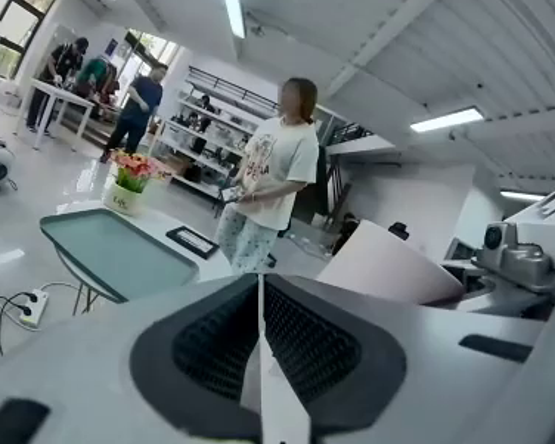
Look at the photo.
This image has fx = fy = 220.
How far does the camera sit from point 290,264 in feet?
9.9 ft
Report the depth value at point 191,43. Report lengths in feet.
10.9 ft
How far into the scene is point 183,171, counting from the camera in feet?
11.5 ft
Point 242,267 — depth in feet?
4.8 ft
